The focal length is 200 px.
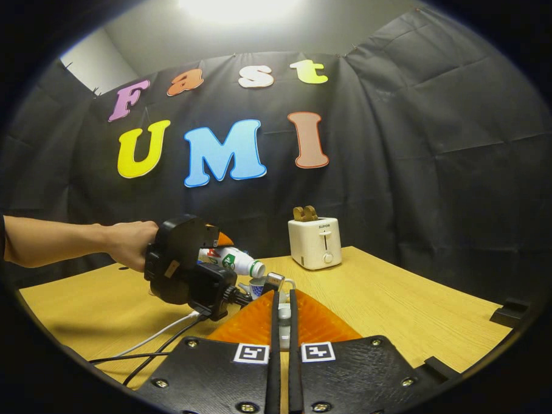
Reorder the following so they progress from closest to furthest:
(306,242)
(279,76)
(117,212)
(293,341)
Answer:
(293,341)
(306,242)
(117,212)
(279,76)

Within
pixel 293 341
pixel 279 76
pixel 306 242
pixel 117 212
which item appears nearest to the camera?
pixel 293 341

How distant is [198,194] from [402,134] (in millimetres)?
900

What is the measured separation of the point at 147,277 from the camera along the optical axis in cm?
16.9

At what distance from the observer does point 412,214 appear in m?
0.586

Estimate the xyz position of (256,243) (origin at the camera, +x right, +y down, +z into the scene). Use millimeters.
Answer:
(-84, 175, 806)

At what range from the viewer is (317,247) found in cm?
54.6

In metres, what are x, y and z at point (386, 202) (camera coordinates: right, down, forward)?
(0.446, -0.020, 0.694)

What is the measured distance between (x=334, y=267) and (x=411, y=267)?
0.327 m

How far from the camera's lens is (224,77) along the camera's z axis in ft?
2.868

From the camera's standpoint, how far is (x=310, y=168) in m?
0.833

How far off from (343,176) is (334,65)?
2.849 feet

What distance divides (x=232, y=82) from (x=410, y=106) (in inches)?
36.31

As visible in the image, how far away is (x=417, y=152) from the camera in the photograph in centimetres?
56.0

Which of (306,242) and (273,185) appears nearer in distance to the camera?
(306,242)

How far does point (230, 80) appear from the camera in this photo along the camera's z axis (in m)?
0.872

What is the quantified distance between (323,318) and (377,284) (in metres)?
0.350

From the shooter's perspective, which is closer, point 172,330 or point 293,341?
point 293,341

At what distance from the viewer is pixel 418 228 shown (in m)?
0.560

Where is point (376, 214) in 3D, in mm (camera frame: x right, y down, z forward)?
(414, 34, 731)

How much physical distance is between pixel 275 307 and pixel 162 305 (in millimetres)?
413

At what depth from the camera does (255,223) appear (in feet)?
2.635

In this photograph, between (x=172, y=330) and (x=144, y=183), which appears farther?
(x=144, y=183)
